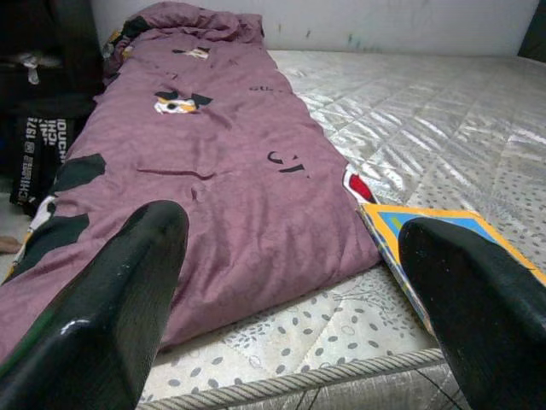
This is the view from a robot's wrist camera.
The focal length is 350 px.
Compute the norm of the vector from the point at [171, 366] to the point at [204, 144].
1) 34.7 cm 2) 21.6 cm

1

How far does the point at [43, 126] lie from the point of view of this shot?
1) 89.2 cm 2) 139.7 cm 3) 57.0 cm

1

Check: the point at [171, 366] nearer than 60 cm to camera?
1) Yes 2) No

1

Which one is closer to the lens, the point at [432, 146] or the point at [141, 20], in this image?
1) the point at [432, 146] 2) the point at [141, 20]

1

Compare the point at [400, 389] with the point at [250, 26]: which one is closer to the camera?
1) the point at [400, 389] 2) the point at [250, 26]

1

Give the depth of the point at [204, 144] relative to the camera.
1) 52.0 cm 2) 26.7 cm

1

